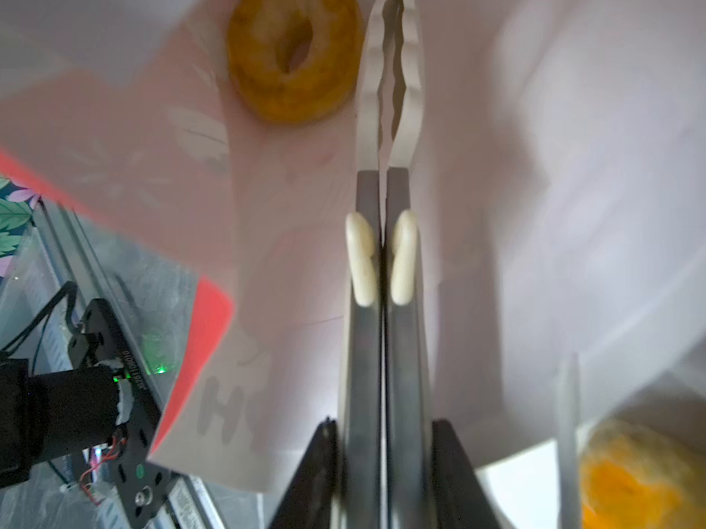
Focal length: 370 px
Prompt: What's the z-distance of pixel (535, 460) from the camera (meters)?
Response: 0.183

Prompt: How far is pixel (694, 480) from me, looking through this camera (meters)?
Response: 0.122

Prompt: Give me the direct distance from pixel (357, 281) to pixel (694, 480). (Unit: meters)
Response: 0.132

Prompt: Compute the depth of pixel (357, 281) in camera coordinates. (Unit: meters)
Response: 0.094

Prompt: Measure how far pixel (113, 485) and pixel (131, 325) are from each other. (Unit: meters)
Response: 0.132

